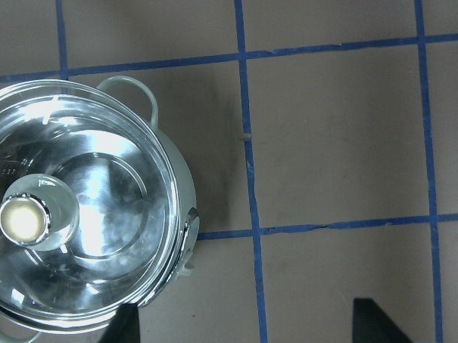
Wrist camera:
**Question:** From the camera's perspective on the wrist, up or down to point at the lidded pot @ (179, 188)?
**Answer:** up

**Question:** Looking at the image, how far left or right of the fingertips is the lidded pot @ (179, 188)? In millimeters, please. No need to be exact.
**Answer:** left by 50 millimetres

**Question:** How far is the lidded pot @ (179, 188) from where the picture was taken? In millimeters, please. No need to be exact.
**Answer:** 351 millimetres

